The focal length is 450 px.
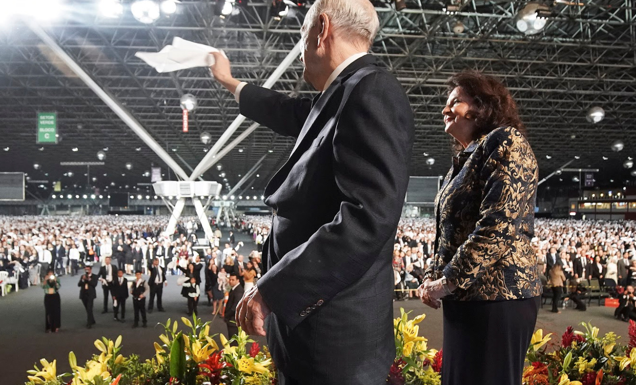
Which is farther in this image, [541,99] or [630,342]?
[541,99]

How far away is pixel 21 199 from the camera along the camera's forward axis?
682 inches

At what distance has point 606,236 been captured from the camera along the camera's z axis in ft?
74.8

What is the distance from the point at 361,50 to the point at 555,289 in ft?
37.3

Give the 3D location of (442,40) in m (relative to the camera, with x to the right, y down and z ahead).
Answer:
(4.57, -5.75, 17.67)

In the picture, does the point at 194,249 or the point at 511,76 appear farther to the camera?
the point at 511,76

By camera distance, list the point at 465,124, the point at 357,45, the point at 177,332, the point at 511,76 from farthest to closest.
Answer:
the point at 511,76
the point at 177,332
the point at 465,124
the point at 357,45

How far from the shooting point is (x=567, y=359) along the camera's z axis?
270 cm

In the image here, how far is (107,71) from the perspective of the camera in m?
18.5

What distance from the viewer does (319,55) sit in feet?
4.22

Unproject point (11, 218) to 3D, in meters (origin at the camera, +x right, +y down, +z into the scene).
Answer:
(-23.77, 2.05, 32.00)

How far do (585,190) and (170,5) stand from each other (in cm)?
6295

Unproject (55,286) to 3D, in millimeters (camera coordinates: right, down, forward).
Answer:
(-4715, 1693, 7531)

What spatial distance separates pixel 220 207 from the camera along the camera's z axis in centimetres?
5027

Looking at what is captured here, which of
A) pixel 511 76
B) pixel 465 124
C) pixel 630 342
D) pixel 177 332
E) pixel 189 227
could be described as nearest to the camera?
pixel 465 124

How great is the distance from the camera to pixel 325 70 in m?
1.31

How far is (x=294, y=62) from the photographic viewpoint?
18727 millimetres

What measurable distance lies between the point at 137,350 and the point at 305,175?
6.44 m

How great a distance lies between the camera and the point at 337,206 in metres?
1.19

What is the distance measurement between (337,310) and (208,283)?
959 centimetres

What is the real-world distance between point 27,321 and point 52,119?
8.43 meters

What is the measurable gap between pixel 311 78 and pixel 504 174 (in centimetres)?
83

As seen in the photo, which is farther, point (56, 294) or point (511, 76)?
point (511, 76)
